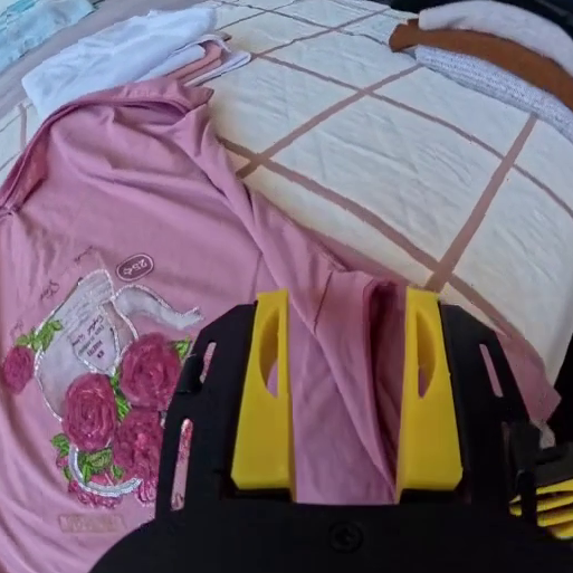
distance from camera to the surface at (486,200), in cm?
25.7

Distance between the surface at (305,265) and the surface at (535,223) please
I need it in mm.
238

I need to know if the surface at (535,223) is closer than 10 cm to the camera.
no

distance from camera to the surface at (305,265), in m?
0.223

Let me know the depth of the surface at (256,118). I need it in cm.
33.5

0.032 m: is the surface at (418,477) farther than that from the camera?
yes

